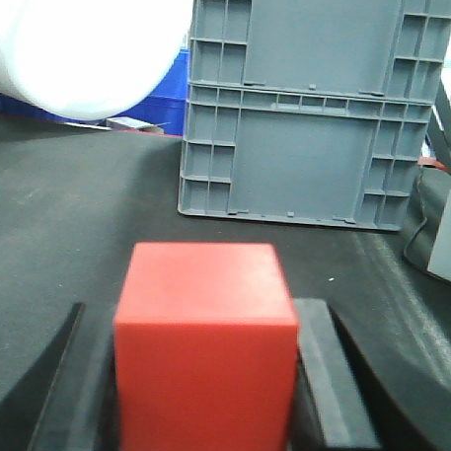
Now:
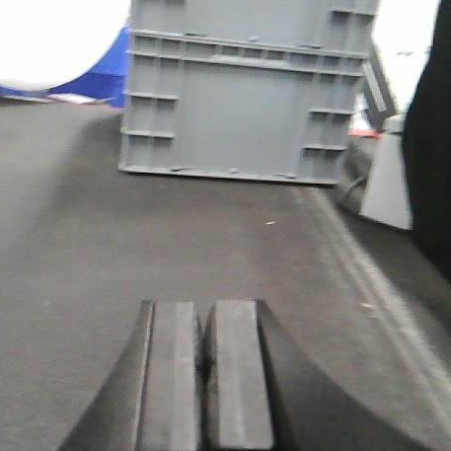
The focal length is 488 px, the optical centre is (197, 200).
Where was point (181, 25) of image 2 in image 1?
[239, 75]
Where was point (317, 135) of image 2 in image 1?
[379, 181]
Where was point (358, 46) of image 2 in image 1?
[423, 93]
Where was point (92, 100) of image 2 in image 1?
[147, 124]
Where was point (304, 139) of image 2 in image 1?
[365, 185]
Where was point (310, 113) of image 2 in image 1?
[371, 160]
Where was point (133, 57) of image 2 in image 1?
[191, 106]
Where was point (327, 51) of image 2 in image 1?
[390, 99]
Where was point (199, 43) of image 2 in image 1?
[258, 93]
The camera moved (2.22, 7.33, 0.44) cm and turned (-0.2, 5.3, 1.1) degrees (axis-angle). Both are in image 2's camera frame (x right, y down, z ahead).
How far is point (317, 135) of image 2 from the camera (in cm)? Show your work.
Same point in image 1: (379, 181)
Lens distortion: small
Corrected for the turn = (379, 181) rotated by (0.2, -5.3, -1.1) degrees = (329, 177)
Shift in y = 177 - 135 = 42 px
Pixels from centre = 177 - 200 = -23 px
Depth = (focal length · move down - pixels from centre · move ahead) / shift = (488 · 7.33 - (-23) · 0.44) / 42 = (3577.04 - (-10.12)) / 42 = 3587.16 / 42 = 85.4 cm
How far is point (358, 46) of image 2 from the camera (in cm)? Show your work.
Same point in image 1: (423, 93)
Lens distortion: small
Corrected for the turn = (423, 93) rotated by (0.2, -5.3, -1.1) degrees = (368, 91)
Shift in y = 91 - 46 = 45 px
Pixels from centre = 91 - 200 = -109 px
Depth = (focal length · move down - pixels from centre · move ahead) / shift = (488 · 7.33 - (-109) · 0.44) / 45 = (3577.04 - (-47.96)) / 45 = 3625 / 45 = 80.6 cm
